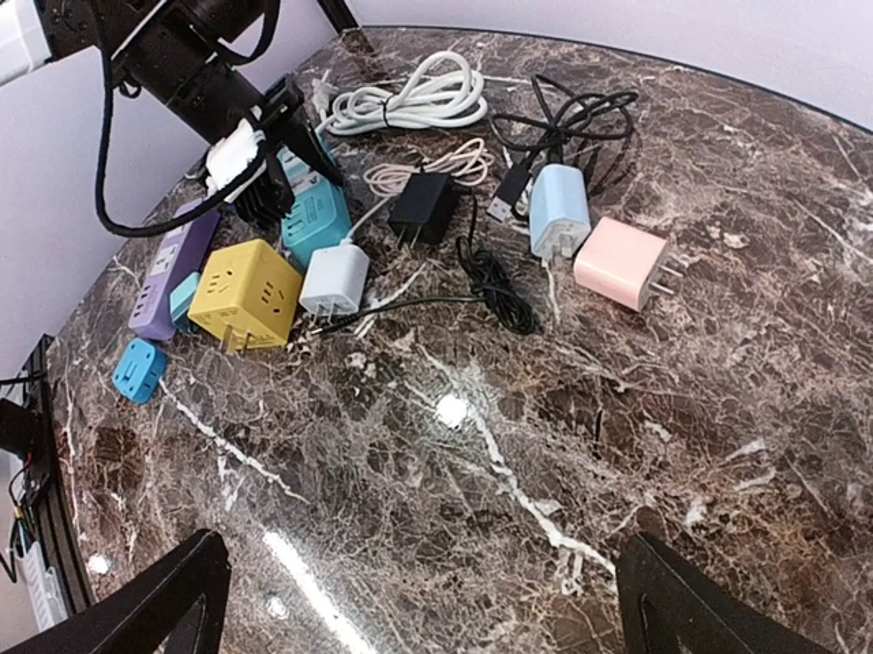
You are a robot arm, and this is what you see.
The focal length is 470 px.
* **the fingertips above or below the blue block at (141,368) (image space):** Below
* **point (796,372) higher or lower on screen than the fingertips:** Higher
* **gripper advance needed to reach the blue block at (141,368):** 10.6 in
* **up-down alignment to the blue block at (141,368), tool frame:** Down 4.4 in
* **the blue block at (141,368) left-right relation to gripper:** Left
